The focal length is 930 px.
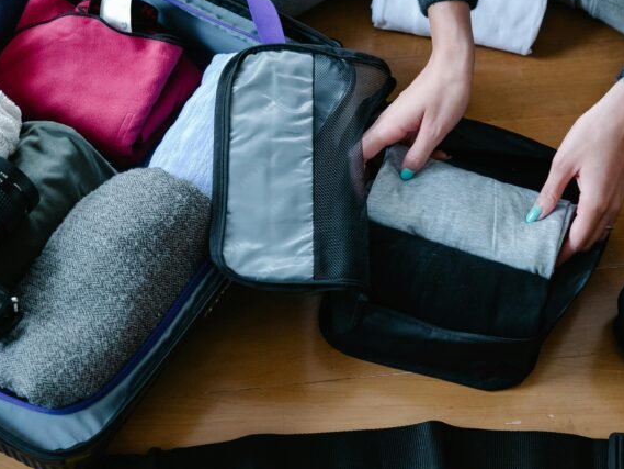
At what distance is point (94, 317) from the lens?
3.00 ft

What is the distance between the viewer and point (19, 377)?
895 mm

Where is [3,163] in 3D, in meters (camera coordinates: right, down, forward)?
(-0.30, -0.07, 0.91)

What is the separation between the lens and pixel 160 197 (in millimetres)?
965

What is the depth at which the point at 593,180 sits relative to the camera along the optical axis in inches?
37.0

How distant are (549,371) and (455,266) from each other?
0.64 ft

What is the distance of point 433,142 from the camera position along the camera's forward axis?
0.99m

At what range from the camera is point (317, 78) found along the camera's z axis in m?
1.03

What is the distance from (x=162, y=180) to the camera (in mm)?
982

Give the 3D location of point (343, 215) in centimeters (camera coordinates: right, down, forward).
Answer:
(3, -2, 98)

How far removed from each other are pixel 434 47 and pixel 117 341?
0.45 m

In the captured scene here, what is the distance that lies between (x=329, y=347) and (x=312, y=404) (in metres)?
0.07

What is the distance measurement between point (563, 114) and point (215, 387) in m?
0.58

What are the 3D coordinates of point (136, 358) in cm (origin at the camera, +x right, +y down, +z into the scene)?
(-18, 13, 95)

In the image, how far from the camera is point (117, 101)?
1.08 meters

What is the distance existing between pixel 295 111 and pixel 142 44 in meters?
0.23

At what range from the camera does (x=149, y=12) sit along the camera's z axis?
1.15 meters

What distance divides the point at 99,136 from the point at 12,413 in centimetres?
33
